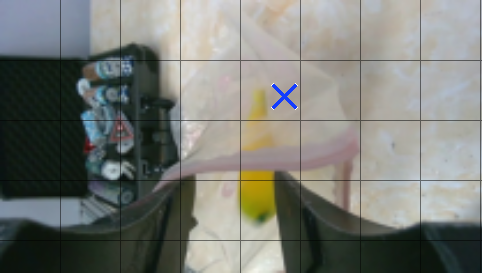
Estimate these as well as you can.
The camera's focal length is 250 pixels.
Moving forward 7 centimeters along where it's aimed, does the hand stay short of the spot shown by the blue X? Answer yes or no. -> yes
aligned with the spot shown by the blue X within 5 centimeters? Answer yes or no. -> no
